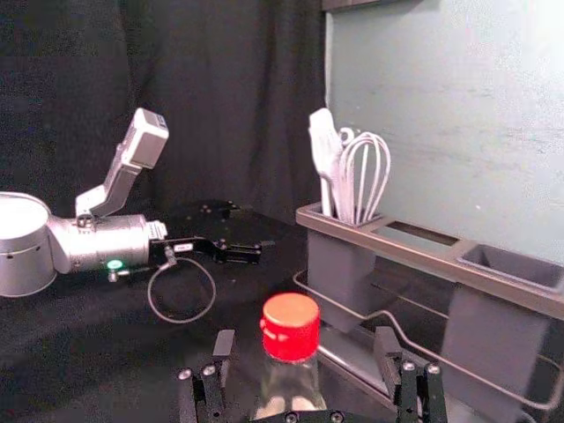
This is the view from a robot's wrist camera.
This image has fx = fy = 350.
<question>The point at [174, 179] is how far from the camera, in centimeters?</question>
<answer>Estimated at 85.9cm.</answer>
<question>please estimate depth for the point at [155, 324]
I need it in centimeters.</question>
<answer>I'd say 43.5cm.</answer>
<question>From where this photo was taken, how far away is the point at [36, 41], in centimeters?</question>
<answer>The point at [36, 41] sits about 62.6cm away.</answer>
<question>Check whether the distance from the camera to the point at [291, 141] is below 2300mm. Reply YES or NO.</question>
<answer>YES</answer>
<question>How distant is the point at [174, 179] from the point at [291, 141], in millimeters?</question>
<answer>Roughly 332mm in a straight line.</answer>
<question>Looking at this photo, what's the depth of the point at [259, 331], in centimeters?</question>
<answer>Looks like 42.2cm.</answer>
